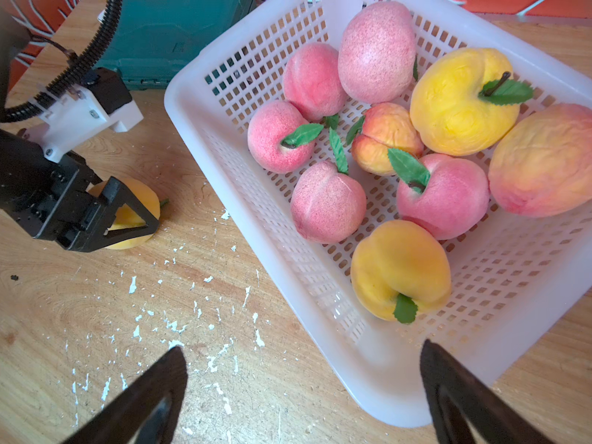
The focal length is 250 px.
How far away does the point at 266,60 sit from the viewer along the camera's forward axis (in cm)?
29.9

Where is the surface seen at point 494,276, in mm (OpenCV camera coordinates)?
(154, 39, 188)

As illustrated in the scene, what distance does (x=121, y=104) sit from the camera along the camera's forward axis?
0.834 feet

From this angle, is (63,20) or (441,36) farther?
(63,20)

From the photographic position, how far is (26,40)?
184mm

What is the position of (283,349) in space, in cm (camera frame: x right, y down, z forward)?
(-1.3, 12.4, 26.4)

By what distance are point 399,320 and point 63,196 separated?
29.5 cm

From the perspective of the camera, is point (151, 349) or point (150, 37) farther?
point (150, 37)

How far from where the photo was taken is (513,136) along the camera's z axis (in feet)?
0.593

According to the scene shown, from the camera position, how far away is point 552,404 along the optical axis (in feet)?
0.674

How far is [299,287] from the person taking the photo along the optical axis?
17.4cm

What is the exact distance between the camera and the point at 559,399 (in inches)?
8.09

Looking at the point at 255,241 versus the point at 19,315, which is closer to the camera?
the point at 255,241

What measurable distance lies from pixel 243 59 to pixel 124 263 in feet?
0.927

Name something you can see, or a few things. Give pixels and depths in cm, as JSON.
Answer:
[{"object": "basket", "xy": [177, 104], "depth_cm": 25.6}]

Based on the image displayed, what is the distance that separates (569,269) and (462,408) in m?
0.137

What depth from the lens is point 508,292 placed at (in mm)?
162

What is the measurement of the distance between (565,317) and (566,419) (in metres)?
0.077
